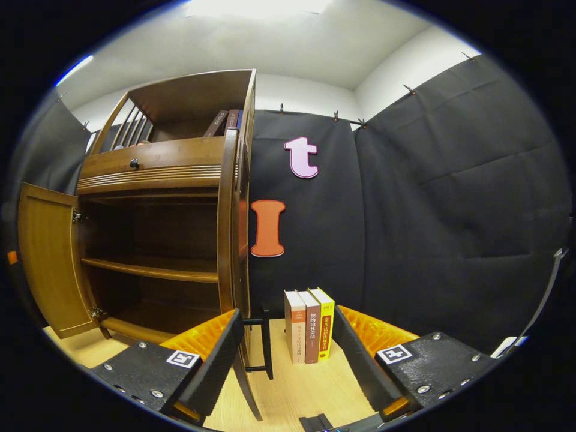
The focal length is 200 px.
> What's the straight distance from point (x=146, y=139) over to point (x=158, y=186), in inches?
Best guess: 27.4 in.
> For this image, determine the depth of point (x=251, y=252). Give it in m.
Approximately 0.906 m.
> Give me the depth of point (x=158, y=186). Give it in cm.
The camera is 38.5 cm from point (x=158, y=186).
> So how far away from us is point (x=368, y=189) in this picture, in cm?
105.6 cm or so.
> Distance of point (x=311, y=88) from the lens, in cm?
181.8 cm, roughly.
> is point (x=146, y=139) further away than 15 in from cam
Yes
